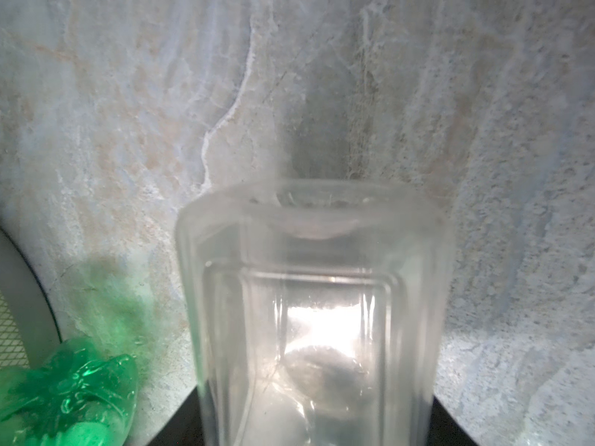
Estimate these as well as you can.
Question: Is the spot at x=344, y=116 located more distant from the camera compared to the spot at x=100, y=122?
Answer: nope

Question: the depth at the spot at x=592, y=33?
Answer: approximately 74 millimetres

Question: Along the viewing direction, how far away is the spot at x=356, y=71?
Answer: approximately 95 millimetres

Question: How far off is the spot at x=344, y=116 from the spot at x=100, y=122?
Answer: approximately 123 millimetres

Question: Estimate depth: the spot at x=473, y=403.
Answer: approximately 103 millimetres

Question: Tell me the distance between the camera and the spot at x=235, y=349.
Answer: approximately 125 millimetres

